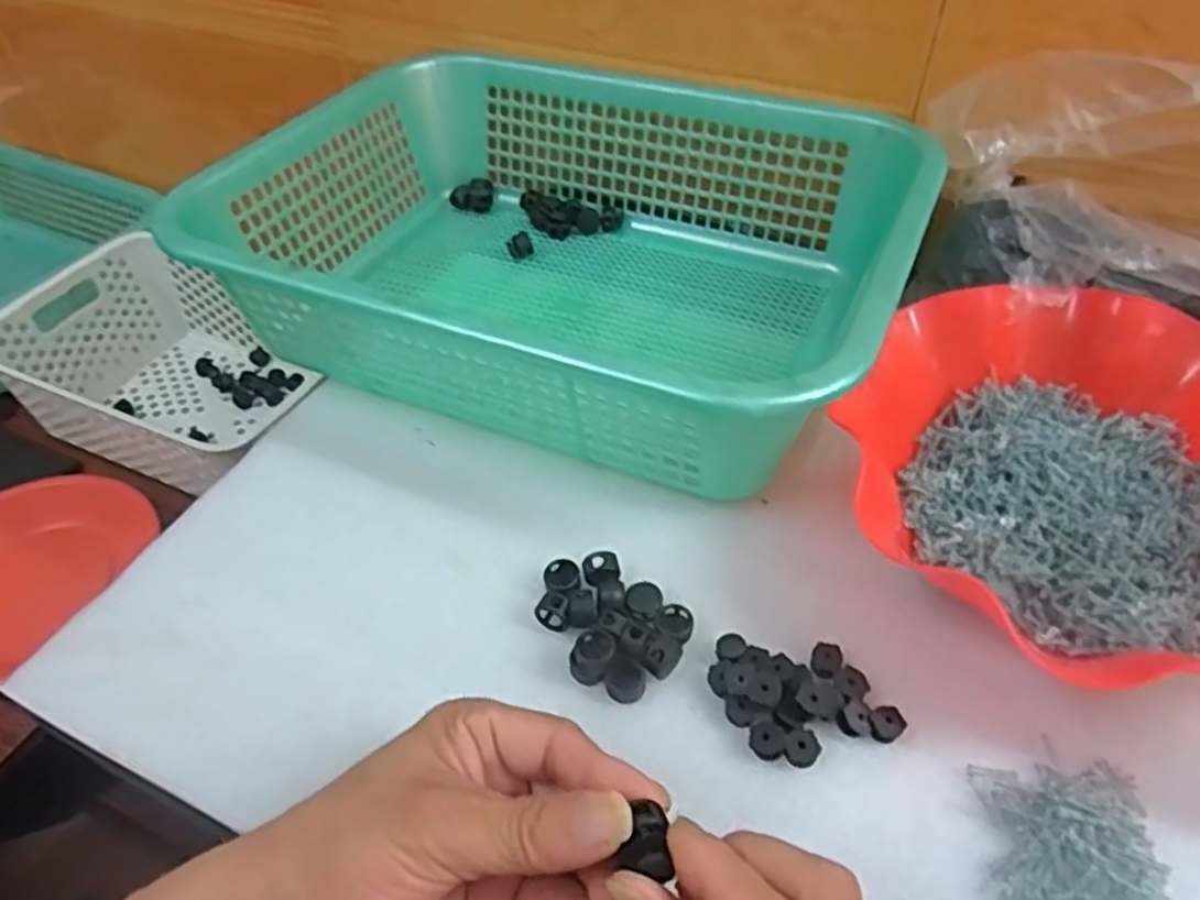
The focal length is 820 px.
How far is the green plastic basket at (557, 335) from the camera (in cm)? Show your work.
Endpoints: (211, 165), (868, 371)
True span ≈ 41.5 cm
Apparent span = sqrt((868 - 211)^2 + (371 - 165)^2) = 689 px
Depth = focal length * true span / apparent span = 820 * 41.5 / 689 = 49.4 cm
